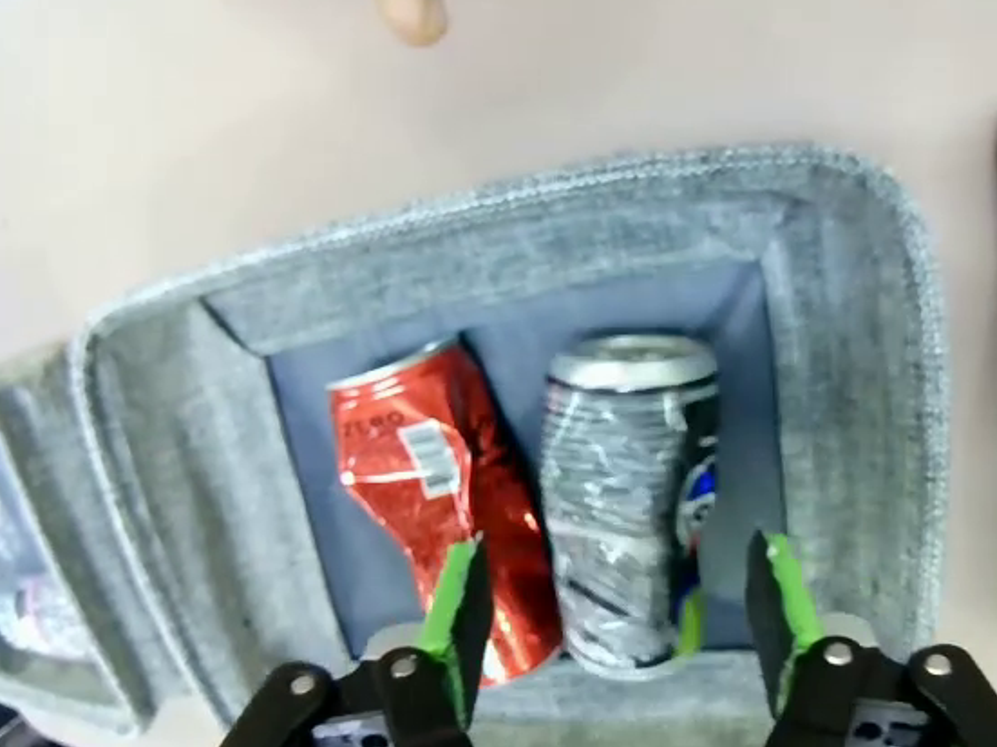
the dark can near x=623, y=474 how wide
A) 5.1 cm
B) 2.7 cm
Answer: A
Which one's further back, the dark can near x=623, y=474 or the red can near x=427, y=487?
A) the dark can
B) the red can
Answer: B
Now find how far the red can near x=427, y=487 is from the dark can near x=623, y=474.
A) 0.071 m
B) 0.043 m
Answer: A
